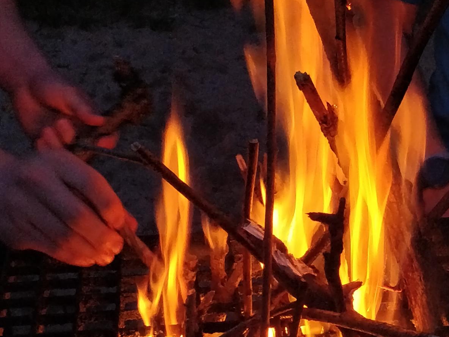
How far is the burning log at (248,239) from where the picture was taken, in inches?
Somewhere near 41.1 inches.
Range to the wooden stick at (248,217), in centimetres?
About 105.7 centimetres.
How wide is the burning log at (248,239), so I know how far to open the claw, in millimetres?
That'd be about 25 millimetres.
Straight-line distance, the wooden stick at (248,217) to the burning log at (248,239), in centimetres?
Roughly 2.5 centimetres in a straight line.
